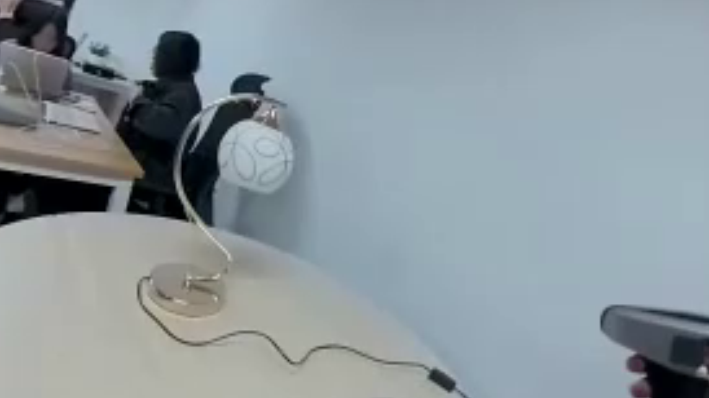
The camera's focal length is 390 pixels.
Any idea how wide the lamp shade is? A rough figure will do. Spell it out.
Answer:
twelve centimetres
